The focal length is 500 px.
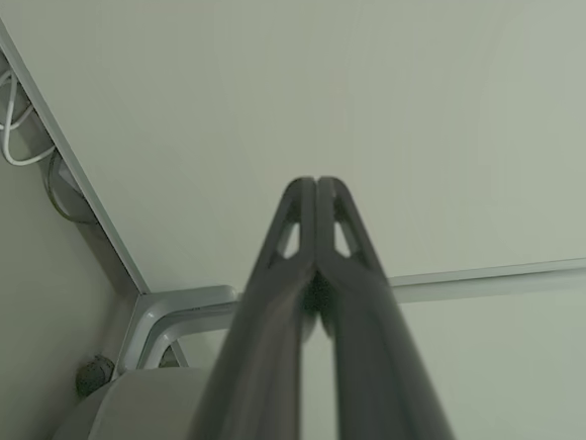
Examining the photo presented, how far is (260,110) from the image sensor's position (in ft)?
2.265

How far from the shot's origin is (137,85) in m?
0.676

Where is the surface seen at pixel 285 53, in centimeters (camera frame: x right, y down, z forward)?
(-1.1, -21.9, 62.9)

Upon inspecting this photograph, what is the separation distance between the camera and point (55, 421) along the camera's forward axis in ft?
2.655

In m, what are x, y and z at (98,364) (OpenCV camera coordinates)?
(-0.323, 0.238, 0.875)

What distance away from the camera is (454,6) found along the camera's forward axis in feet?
1.873

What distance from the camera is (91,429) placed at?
0.704 meters

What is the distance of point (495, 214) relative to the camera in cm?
79.4

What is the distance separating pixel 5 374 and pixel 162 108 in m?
0.419

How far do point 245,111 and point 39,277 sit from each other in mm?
415

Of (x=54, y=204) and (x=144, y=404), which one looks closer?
(x=144, y=404)

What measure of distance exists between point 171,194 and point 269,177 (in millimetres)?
164

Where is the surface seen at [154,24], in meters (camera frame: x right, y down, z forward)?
(-0.178, -0.249, 0.615)

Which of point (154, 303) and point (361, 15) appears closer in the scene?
point (361, 15)

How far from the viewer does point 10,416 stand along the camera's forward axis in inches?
28.29

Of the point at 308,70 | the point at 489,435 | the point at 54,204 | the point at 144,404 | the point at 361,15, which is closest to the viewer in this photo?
the point at 361,15

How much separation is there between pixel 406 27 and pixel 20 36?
0.503 m

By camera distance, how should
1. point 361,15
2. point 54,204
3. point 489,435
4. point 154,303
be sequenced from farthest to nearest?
1. point 489,435
2. point 154,303
3. point 54,204
4. point 361,15

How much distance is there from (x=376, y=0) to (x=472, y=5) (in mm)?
120

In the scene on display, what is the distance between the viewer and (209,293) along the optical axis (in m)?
0.962

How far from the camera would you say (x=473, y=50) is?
60.7 centimetres

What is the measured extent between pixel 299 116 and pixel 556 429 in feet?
3.402
